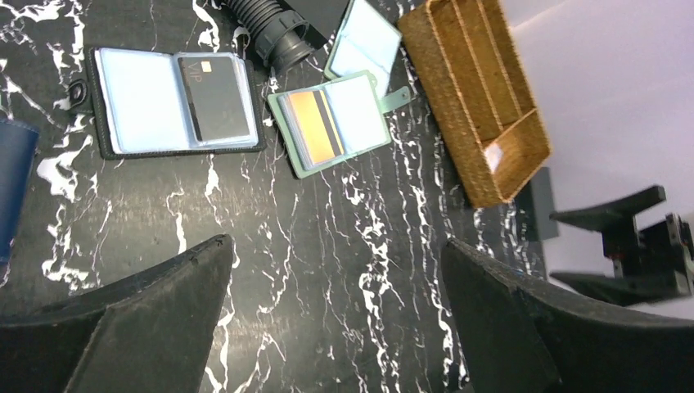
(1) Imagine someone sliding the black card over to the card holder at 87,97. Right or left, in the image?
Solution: left
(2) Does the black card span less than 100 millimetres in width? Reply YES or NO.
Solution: YES
